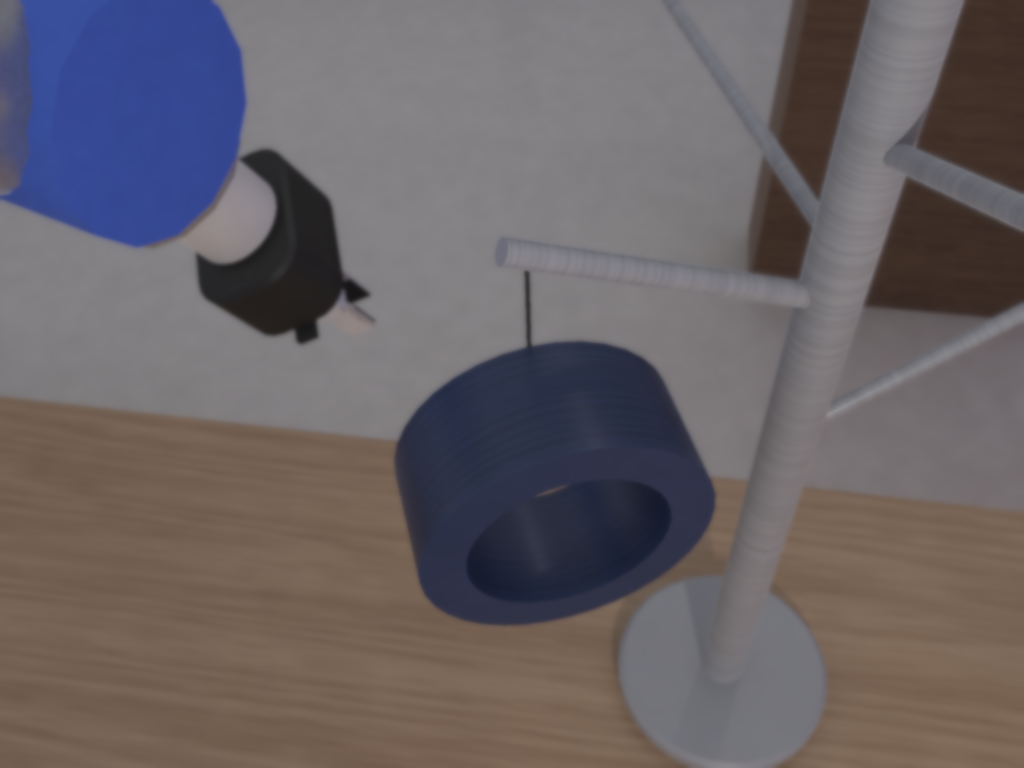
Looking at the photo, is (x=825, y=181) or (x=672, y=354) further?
(x=672, y=354)

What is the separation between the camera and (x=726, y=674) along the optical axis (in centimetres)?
58.8

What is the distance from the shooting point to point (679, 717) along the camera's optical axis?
58.5cm

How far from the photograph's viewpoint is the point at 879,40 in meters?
0.283

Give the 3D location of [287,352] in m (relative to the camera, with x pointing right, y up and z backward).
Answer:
(-0.453, 0.064, -2.035)

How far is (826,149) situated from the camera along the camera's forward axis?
5.887 ft

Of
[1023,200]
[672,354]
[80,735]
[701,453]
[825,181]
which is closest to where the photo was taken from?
[1023,200]

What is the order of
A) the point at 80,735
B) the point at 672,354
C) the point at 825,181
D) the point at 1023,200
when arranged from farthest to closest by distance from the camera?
the point at 672,354 > the point at 80,735 > the point at 825,181 > the point at 1023,200

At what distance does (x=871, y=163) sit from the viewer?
310mm

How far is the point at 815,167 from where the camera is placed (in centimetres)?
182.7

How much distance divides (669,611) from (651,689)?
2.09 inches

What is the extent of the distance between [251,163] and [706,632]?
38.2 cm

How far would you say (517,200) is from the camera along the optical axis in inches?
91.35

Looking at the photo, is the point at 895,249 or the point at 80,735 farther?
the point at 895,249

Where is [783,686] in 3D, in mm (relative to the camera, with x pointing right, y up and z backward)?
(160, -179, -595)

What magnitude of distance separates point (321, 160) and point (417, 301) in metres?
0.556

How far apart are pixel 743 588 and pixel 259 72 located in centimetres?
250.7

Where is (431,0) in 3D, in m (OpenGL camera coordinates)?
(-0.233, 1.108, -2.912)

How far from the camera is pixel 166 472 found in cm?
72.8

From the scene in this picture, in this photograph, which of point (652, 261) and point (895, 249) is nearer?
point (652, 261)

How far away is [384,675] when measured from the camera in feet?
2.042

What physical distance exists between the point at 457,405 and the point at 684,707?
0.329m

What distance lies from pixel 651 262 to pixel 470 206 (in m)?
2.019
